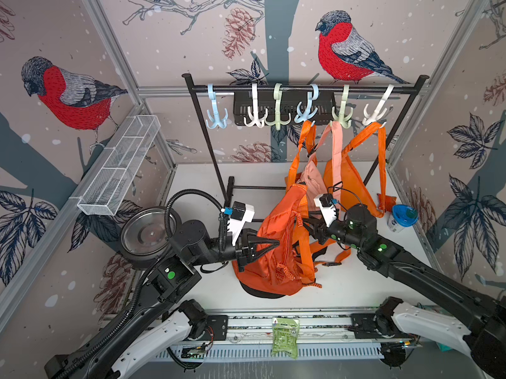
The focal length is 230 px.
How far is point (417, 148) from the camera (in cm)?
105.3
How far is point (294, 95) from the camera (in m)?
0.655
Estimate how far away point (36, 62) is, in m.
0.571
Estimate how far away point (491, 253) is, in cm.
68.0
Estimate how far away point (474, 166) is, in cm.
71.7
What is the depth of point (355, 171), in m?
0.912
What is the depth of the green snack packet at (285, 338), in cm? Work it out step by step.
Edge pixels: (272, 337), (298, 338)
Real size: about 8.0 cm
Size in the image = sqrt((298 - 272)^2 + (338 - 337)^2) = 26 px
Depth = focal length * real size / size in the image = 230 * 8.0 / 26 = 70.8 cm
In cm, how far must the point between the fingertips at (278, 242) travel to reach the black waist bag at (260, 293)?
35.1
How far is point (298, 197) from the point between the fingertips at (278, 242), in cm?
11.7
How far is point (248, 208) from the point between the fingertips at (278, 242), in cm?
12.1
